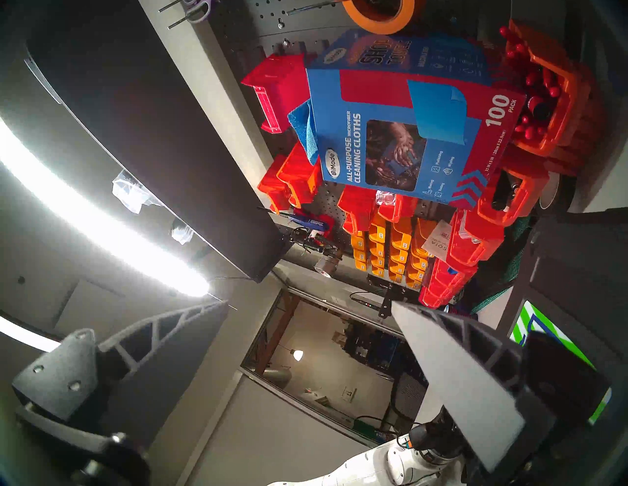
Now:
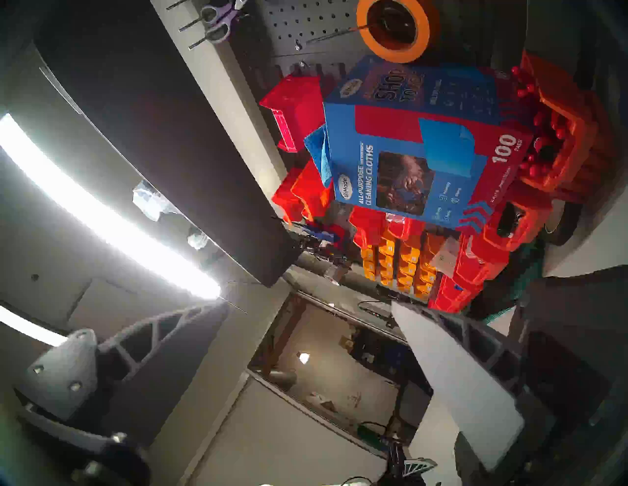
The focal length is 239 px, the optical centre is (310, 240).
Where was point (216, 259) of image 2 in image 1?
[204, 254]
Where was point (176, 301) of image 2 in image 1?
[163, 300]
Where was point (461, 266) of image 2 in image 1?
[455, 248]
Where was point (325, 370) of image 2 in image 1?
[319, 367]
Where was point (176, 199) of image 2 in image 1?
[158, 190]
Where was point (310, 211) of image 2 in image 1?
[297, 198]
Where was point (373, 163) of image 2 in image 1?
[361, 134]
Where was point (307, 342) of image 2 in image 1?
[300, 339]
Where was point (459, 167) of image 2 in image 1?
[451, 132]
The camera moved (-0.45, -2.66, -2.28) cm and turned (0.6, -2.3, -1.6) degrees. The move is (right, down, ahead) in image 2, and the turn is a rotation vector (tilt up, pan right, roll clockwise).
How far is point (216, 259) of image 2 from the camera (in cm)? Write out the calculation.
In image 1: (204, 254)
Lens distortion: small
With the camera's turn undone = (204, 254) rotated by (-0.6, 2.3, 1.6) degrees = (215, 253)
Disparity in y = 253 - 259 = -6 px, too small to triangulate
Depth ~ 150.7 cm
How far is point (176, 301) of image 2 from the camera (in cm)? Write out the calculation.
In image 1: (163, 300)
Lens distortion: too large to triangulate
Depth ~ 218.9 cm
